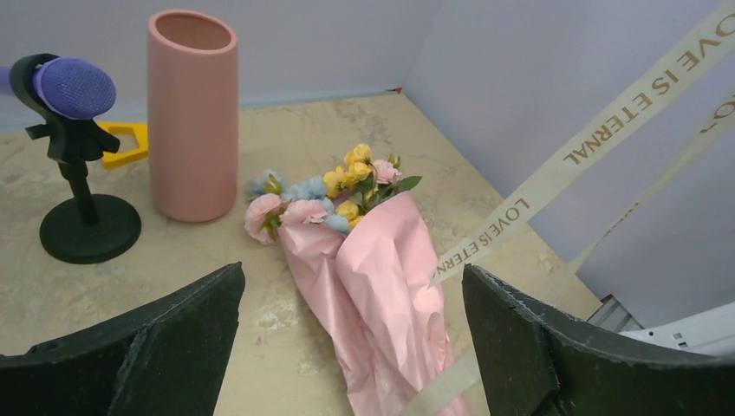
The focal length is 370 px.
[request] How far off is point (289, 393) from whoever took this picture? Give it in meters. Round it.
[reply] 0.45 m.
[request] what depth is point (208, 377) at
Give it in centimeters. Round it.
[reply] 11 cm.
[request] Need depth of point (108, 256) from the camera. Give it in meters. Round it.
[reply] 0.48 m.
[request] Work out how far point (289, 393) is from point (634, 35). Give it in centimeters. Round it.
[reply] 77 cm.
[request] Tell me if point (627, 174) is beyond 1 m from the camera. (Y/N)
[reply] N.
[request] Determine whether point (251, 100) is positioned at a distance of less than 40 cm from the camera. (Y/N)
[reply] N.
